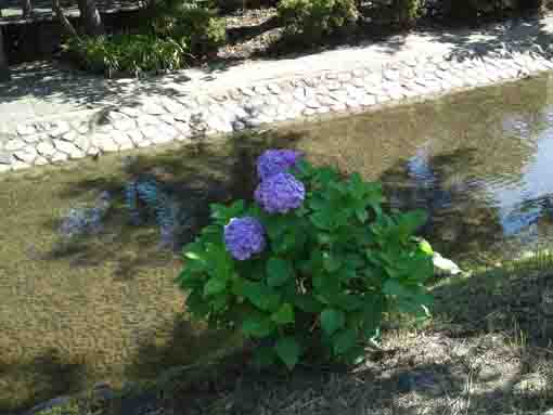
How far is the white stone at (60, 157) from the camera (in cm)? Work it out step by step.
Edge pixels: (48, 159), (70, 157)
Actual size ≈ 32.2 cm
Apparent size = √((70 - 48)² + (159 - 157)²) = 22 px
Focal length ≈ 680 px
Depth = focal length · actual size / apparent size = 680 · 32.2 / 22 = 995.3 cm
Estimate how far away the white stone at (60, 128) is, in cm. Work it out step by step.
Edge pixels: (48, 129), (70, 127)
Actual size ≈ 33.3 cm
Apparent size = √((70 - 48)² + (129 - 127)²) = 22 px
Depth = focal length · actual size / apparent size = 680 · 33.3 / 22 = 1029.3 cm
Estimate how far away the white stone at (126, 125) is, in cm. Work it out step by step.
Edge pixels: (114, 125), (136, 124)
Actual size ≈ 33.9 cm
Apparent size = √((136 - 114)² + (125 - 124)²) = 22 px
Depth = focal length · actual size / apparent size = 680 · 33.9 / 22 = 1047.8 cm
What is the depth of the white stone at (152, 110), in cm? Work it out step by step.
Edge pixels: (141, 109), (166, 109)
Actual size ≈ 38.9 cm
Apparent size = 166 - 141 = 25 px
Depth = focal length · actual size / apparent size = 680 · 38.9 / 25 = 1058.1 cm
